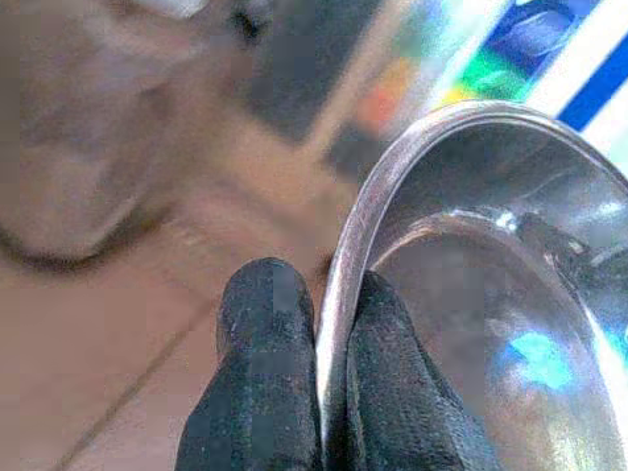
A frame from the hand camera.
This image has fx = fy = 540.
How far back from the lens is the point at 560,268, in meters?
0.183m.
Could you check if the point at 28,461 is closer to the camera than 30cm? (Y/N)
Y.
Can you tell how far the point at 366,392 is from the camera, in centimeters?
6.4cm.
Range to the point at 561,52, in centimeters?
25.8cm.
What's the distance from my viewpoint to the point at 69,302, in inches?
8.1in.
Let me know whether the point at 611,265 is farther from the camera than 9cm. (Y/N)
Y.
